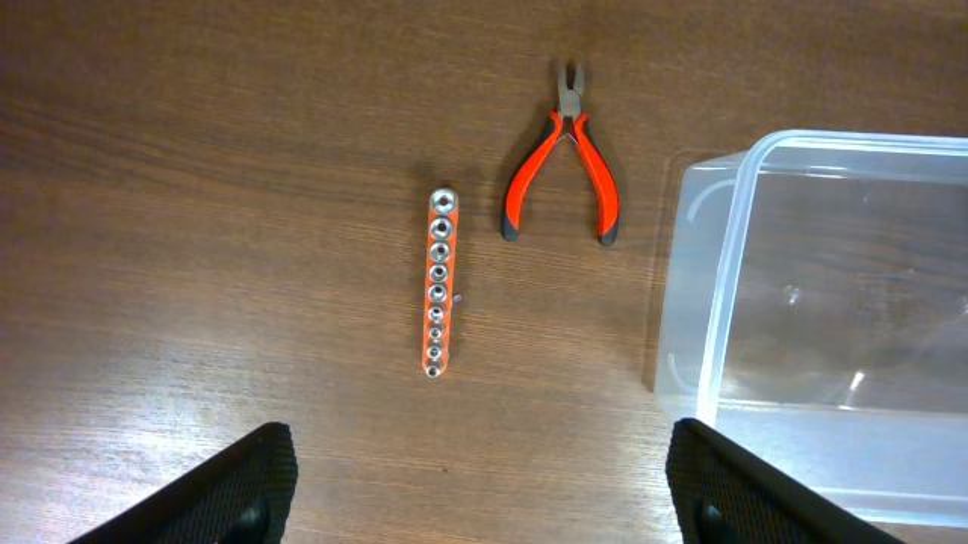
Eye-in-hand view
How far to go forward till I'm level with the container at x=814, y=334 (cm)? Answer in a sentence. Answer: In the gripper's forward direction, the gap from the tips to the container at x=814, y=334 measures 20.9 centimetres.
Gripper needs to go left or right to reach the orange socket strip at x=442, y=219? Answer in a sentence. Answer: With the gripper as reference, the orange socket strip at x=442, y=219 sits to the left.
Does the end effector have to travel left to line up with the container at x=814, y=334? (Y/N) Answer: N
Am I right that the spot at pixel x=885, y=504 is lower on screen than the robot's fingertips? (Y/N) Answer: Y.
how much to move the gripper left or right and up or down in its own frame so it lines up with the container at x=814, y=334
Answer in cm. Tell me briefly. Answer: Move 22.4 centimetres right and 11.2 centimetres down.
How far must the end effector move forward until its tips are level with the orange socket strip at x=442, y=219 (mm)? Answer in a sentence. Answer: Measured along the approach axis, the fingertips are short of the orange socket strip at x=442, y=219 by 210 millimetres.
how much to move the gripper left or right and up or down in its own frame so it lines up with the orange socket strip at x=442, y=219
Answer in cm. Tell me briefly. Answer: It's 2.6 centimetres left and 3.0 centimetres down.
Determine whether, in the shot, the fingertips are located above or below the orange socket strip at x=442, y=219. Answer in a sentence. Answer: The fingertips appear below the orange socket strip at x=442, y=219 in the shot.
